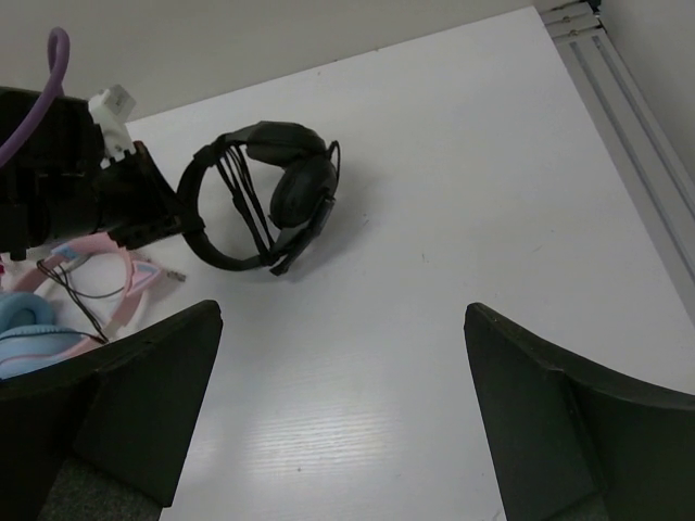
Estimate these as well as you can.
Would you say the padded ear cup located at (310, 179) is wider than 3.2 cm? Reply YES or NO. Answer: YES
